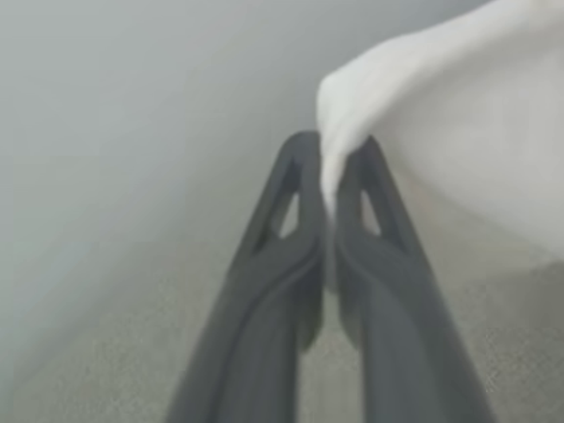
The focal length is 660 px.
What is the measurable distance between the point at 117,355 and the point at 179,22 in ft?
0.70

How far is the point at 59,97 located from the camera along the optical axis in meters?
0.45

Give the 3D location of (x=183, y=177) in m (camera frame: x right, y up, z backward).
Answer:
(-0.078, 0.028, -0.528)

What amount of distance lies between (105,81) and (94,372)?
19.0cm

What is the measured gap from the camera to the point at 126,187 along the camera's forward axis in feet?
1.71

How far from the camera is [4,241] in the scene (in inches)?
20.53

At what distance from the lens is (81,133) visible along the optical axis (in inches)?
18.76

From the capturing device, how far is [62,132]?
0.47 meters

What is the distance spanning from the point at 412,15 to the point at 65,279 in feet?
1.15

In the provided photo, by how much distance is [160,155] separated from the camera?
1.667ft

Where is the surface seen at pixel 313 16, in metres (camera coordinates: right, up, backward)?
(0.021, 0.141, -0.463)

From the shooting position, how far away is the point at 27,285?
1.825 feet

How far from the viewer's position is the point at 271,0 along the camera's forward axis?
44.8cm

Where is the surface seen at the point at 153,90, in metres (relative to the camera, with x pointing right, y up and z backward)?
(-0.092, 0.086, -0.469)

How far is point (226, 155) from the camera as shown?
52.5 cm
